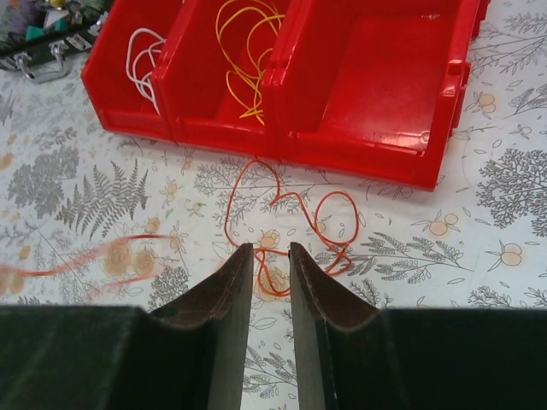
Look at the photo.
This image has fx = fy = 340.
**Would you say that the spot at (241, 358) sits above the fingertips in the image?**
no

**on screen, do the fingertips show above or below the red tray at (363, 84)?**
below

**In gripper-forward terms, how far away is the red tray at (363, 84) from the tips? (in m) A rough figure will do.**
0.20m

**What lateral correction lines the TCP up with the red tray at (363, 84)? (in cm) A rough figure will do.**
right 8cm

